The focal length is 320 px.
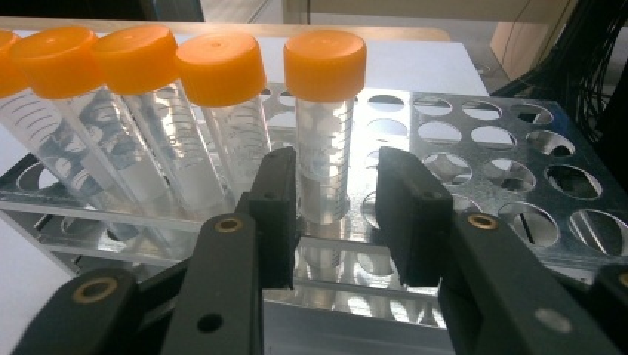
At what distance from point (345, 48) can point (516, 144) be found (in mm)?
104

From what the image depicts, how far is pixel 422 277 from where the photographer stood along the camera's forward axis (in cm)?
8.0

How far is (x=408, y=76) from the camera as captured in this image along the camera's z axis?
1.091 feet

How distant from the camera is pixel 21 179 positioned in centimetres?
13.1

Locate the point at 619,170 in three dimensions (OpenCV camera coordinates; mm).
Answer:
(971, -21, 1015)

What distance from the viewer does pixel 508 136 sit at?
0.15 meters

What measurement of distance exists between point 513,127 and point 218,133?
133mm

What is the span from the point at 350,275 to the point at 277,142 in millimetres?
63

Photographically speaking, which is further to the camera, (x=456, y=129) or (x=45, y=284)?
(x=45, y=284)

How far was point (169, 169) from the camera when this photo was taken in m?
0.10

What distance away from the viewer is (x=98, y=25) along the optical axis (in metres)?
0.50

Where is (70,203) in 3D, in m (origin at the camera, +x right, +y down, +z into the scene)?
(-0.093, 0.010, 0.122)

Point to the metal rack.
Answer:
(480, 141)

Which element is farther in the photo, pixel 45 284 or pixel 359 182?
pixel 45 284

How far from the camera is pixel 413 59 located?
14.07 inches

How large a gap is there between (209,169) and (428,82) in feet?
0.91

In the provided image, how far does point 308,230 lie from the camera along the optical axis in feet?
0.36

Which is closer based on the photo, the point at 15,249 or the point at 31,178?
the point at 31,178
